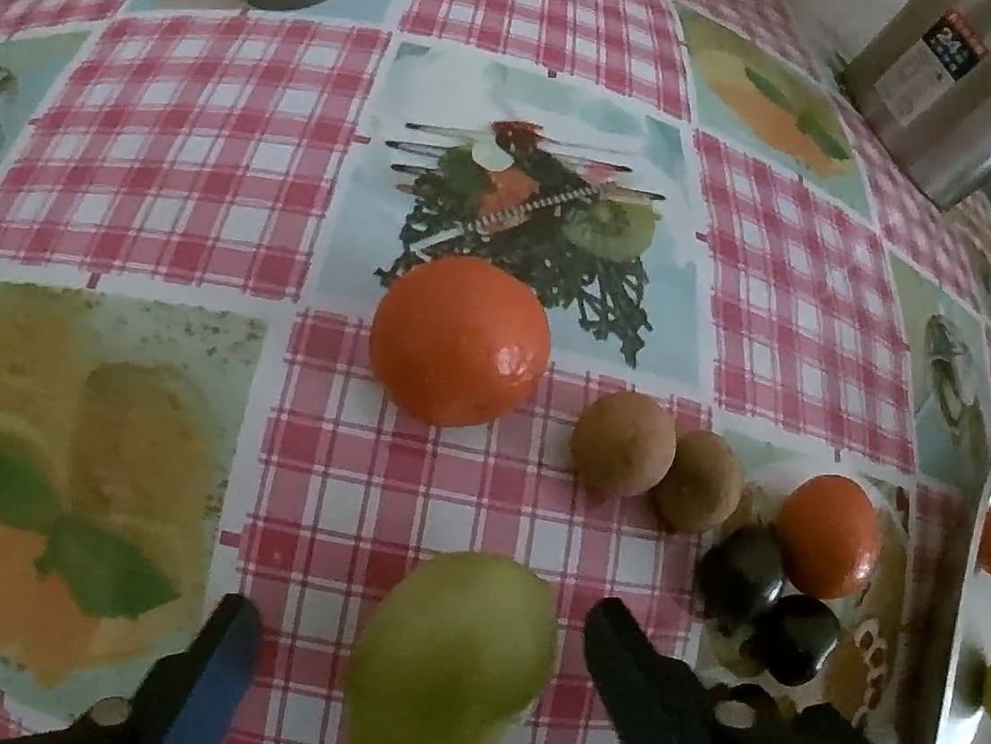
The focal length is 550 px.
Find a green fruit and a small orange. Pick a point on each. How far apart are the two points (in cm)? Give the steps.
Green fruit: at (454, 654), depth ≈ 9.3 cm
Small orange: at (460, 344), depth ≈ 10.5 cm
Gap in the image plane ≈ 5.7 cm
Depth gap = 10.5 − 9.3 = 1.2 cm
Total distance = √(gap in the image plane² + depth gap²) = √(5.7² + 1.2²) = 5.8 cm
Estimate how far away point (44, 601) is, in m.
0.112
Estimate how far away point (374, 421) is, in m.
0.133
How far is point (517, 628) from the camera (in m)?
0.097
